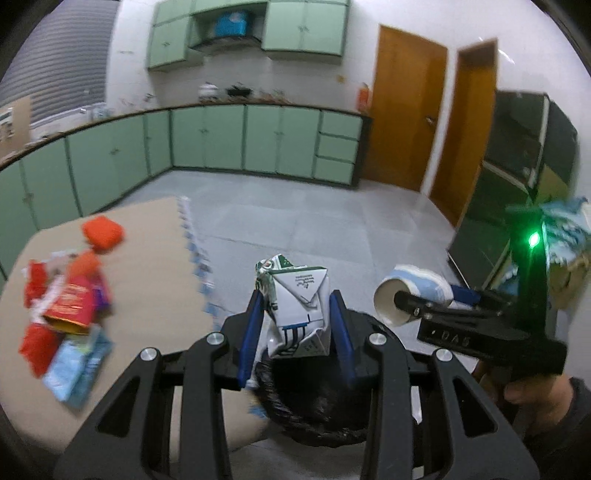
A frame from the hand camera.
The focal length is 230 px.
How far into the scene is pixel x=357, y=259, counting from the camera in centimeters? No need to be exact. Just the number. 127
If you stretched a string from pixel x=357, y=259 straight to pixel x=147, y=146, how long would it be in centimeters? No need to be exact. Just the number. 220
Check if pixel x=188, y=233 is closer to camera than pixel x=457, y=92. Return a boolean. true
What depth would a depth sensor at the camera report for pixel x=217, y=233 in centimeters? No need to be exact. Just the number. 134
